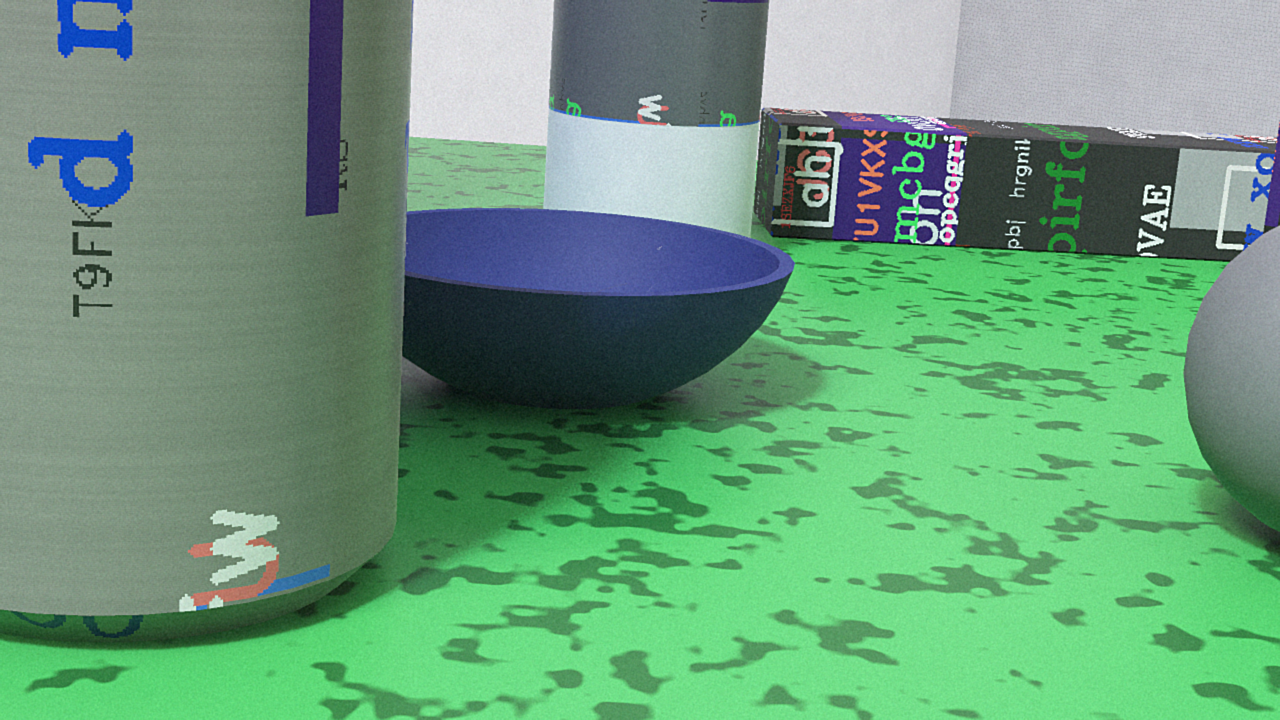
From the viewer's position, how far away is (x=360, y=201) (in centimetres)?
22.8

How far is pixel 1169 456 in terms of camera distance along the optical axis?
0.343 metres

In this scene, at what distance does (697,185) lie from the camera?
48.8cm

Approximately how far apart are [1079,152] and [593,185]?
0.164 metres

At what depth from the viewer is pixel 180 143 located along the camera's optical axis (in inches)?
8.22

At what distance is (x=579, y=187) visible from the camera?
1.618 ft

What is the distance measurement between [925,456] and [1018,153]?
24.7 centimetres

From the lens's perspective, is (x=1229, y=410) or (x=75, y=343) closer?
(x=75, y=343)

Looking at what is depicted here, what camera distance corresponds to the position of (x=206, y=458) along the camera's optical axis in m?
0.219

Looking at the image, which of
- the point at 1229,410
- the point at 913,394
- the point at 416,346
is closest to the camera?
the point at 1229,410

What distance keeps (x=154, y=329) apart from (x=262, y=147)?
0.025 meters

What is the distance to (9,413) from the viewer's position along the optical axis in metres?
0.214

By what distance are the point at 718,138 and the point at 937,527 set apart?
21.6 cm

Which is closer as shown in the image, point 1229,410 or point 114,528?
point 114,528

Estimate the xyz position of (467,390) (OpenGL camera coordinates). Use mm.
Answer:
(-33, -6, -348)

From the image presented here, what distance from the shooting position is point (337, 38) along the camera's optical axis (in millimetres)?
219

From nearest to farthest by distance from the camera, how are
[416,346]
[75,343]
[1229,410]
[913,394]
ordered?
1. [75,343]
2. [1229,410]
3. [416,346]
4. [913,394]

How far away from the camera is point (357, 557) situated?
241 millimetres

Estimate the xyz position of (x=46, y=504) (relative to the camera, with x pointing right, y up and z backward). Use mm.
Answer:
(-71, -17, -216)

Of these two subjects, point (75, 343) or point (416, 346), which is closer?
point (75, 343)

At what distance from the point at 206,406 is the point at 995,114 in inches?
168.85

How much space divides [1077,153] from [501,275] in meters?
0.234

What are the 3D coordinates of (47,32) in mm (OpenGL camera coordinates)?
(-67, 37, -203)
